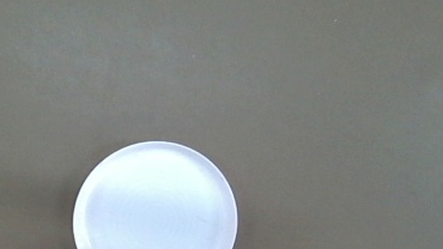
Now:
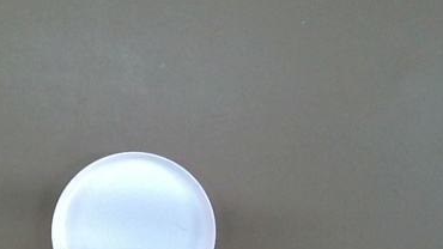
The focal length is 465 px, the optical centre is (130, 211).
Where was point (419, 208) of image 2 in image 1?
[436, 212]
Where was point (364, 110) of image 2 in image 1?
[389, 112]
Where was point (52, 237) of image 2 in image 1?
[73, 223]
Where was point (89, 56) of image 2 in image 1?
[120, 42]
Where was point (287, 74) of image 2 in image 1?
[317, 72]
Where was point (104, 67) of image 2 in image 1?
[135, 54]
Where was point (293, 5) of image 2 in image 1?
[327, 2]
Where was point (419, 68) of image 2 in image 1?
out of view
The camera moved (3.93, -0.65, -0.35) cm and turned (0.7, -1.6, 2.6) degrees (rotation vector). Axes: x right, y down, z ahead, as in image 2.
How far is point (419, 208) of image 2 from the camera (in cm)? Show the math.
Same point in image 1: (436, 212)
Lens distortion: small
With the camera's turn undone = (436, 212) rotated by (-0.7, 1.6, -2.6) degrees = (455, 203)
Shift in x = 455 - 419 = 36 px
Pixels from centre = 455 - 130 = 325 px
Depth = (focal length × move right - pixels from centre × move ahead) / shift = (465 × 3.93 - 325 × (-0.35)) / 36 = (1827.45 - (-113.75)) / 36 = 1941.2 / 36 = 53.9 cm
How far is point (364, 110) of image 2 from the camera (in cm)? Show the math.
Same point in image 1: (389, 112)
Lens distortion: small
With the camera's turn undone = (389, 112) rotated by (-0.7, 1.6, -2.6) degrees = (401, 104)
Shift in x = 401 - 364 = 37 px
Pixels from centre = 401 - 130 = 271 px
Depth = (focal length × move right - pixels from centre × move ahead) / shift = (465 × 3.93 - 271 × (-0.35)) / 37 = (1827.45 - (-94.85)) / 37 = 1922.3 / 37 = 52.0 cm
